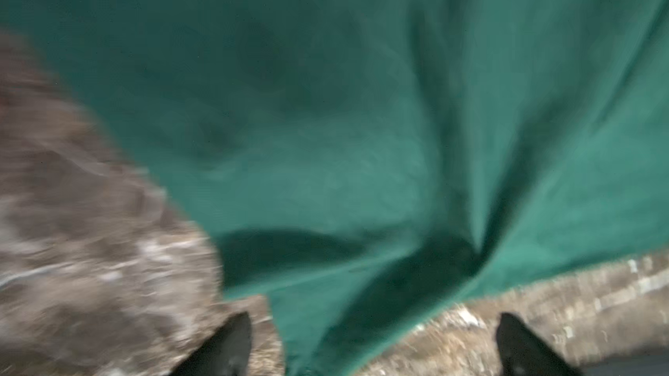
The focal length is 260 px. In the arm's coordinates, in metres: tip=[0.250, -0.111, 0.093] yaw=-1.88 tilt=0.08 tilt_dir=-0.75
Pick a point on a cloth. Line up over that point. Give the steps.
Cloth: pixel (424, 127)
Spot straight below the gripper: (362, 208)
Offset right in the picture ≈ 0.035 m
Offset up in the picture ≈ 0.049 m
Picture right, in the arm's axes = (cos(yaw), sin(yaw)) = (cos(-1.88), sin(-1.88)) = (-0.304, -0.953)
Picture up, in the arm's axes = (-sin(yaw), cos(yaw)) = (0.953, -0.304)
Move = offset right · picture right + offset up · picture up = 0.035 · (-0.304, -0.953) + 0.049 · (0.953, -0.304) = (0.036, -0.048) m
New position = tip + move = (0.250, -0.111) + (0.036, -0.048) = (0.286, -0.159) m
Length of the move = √(0.036² + (-0.048)²) = 0.060 m
Lined up before the move (within 0.02 m)? 0.060 ≥ 0.02, so no
